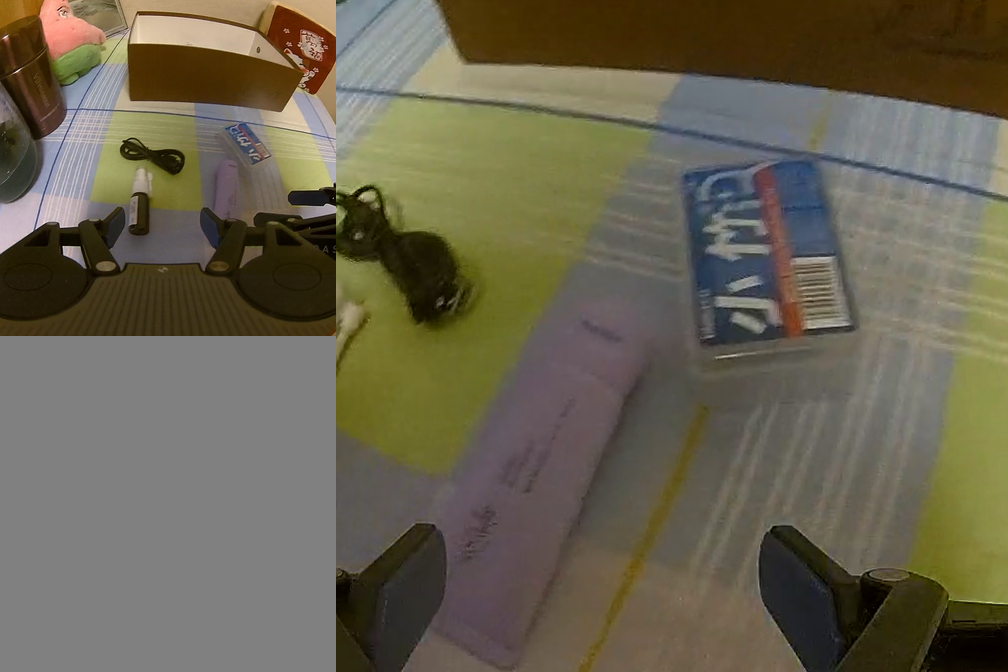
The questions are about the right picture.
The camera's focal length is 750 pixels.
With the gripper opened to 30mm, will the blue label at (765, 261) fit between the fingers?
no
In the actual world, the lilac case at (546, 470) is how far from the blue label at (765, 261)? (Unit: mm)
92
